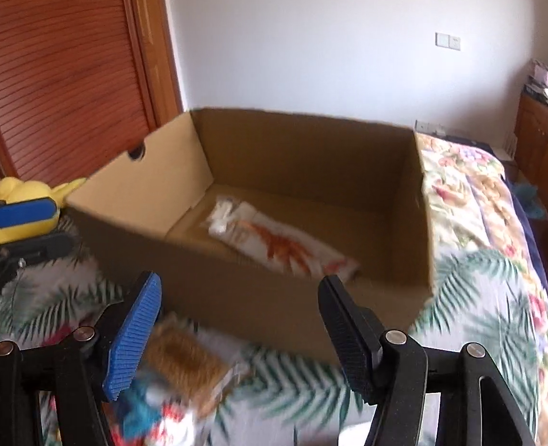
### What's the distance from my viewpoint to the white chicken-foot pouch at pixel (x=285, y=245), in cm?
Maybe 31.8 cm.

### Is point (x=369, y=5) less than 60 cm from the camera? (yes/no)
no

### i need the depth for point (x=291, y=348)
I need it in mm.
It's roughly 226 mm from the lens.

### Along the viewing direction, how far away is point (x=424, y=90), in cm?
About 155.9 cm.

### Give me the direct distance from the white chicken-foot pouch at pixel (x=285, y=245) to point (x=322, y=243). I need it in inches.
Estimated: 1.6 in.

